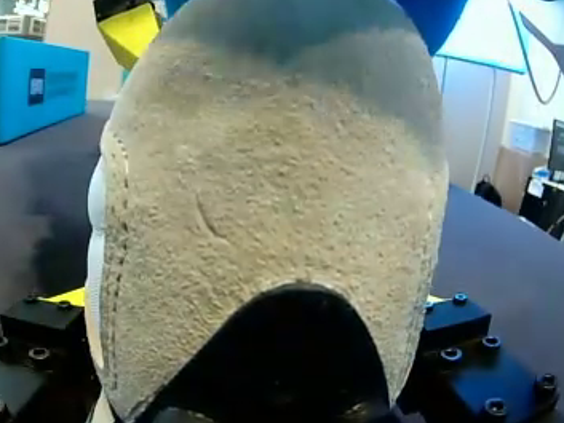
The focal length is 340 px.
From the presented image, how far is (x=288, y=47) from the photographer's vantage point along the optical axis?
0.056 meters

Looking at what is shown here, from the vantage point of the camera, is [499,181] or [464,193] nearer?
[464,193]

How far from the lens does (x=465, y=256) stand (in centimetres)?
24.5

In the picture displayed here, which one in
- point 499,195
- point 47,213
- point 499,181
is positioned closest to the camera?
point 47,213

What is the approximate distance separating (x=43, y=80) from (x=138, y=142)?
51.2 centimetres

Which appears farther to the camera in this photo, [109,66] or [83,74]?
[109,66]

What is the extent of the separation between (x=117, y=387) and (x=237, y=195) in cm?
5.0

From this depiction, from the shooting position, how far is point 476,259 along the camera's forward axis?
9.48 inches

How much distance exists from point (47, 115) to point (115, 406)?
543mm

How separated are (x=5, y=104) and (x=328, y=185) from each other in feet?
1.459

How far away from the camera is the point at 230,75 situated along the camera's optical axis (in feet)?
0.186

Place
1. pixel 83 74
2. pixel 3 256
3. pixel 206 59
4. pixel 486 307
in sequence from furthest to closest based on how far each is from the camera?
pixel 83 74, pixel 486 307, pixel 3 256, pixel 206 59

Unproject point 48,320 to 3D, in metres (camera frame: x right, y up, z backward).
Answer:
(-0.058, -0.031, -0.069)

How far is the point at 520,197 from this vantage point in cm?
229.7

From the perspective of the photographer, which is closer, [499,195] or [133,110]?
[133,110]

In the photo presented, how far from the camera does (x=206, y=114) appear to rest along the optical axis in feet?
0.188

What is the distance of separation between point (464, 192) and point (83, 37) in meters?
2.630

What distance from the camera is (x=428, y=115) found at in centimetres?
6.5

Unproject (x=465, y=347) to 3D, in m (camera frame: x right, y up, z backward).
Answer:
(0.051, -0.039, -0.079)

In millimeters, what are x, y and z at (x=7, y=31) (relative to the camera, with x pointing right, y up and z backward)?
(-3253, 2002, -2572)

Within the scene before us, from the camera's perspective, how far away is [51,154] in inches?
12.84

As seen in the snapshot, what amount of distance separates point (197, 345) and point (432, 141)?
62mm

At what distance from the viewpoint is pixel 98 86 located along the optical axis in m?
2.113
